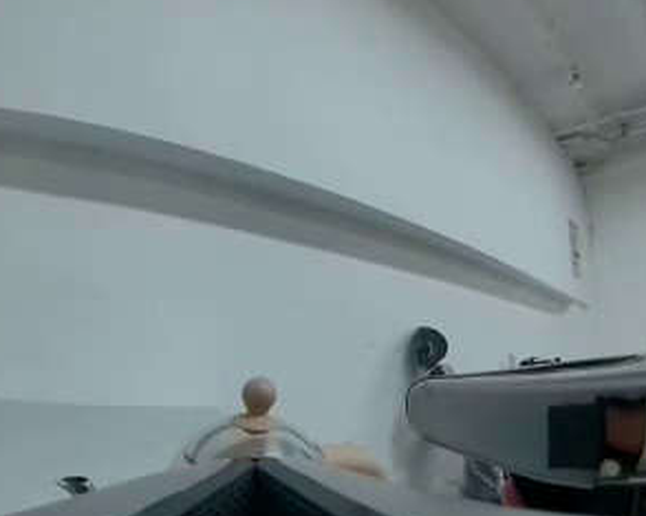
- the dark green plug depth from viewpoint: not found
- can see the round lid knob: yes
